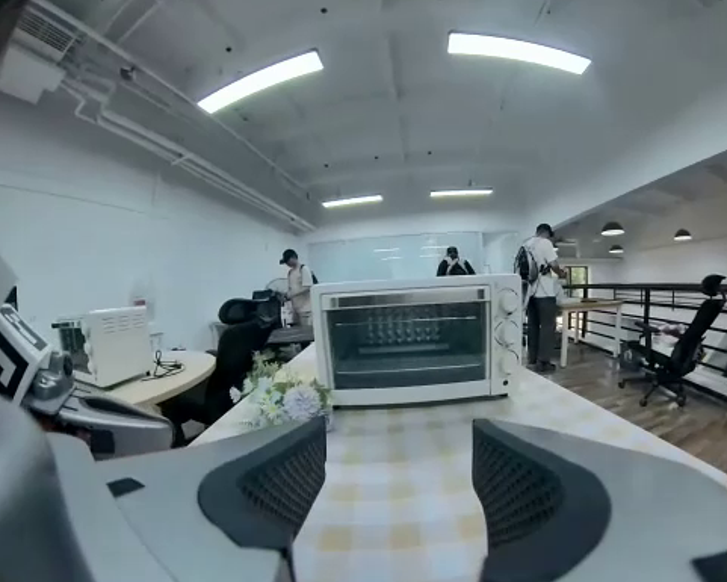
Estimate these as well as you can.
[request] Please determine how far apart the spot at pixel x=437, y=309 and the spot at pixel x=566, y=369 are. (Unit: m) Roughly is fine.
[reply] about 2.9 meters
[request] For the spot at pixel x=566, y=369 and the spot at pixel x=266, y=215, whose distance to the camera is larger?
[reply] the spot at pixel x=266, y=215
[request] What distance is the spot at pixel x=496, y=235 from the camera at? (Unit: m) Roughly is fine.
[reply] about 5.1 meters
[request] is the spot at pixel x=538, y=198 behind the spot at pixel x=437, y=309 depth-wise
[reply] yep
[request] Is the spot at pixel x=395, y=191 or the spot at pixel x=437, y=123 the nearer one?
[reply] the spot at pixel x=437, y=123
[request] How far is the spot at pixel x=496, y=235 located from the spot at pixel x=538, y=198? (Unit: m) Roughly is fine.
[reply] about 1.4 meters
